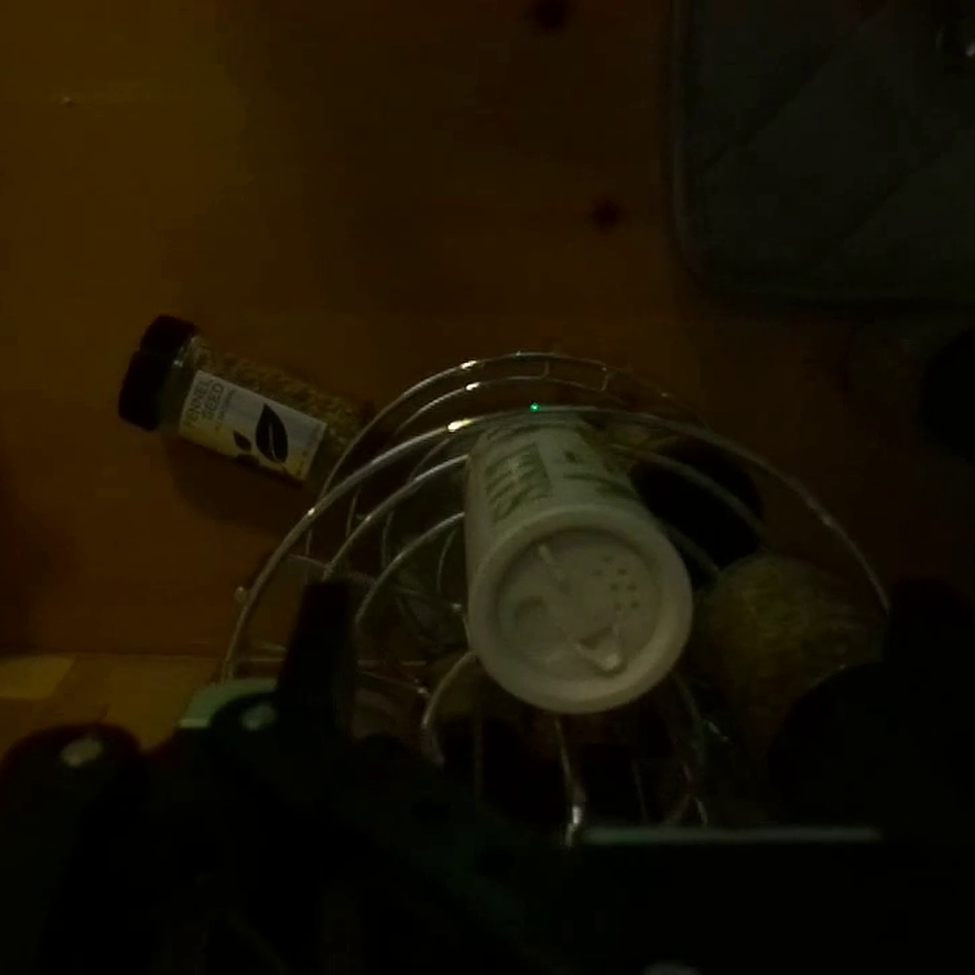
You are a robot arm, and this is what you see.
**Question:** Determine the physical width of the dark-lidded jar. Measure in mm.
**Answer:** 38 millimeters or so.

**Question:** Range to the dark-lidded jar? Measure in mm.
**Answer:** It's 370 millimeters away.

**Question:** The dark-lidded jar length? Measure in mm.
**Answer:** That's around 85 millimeters.

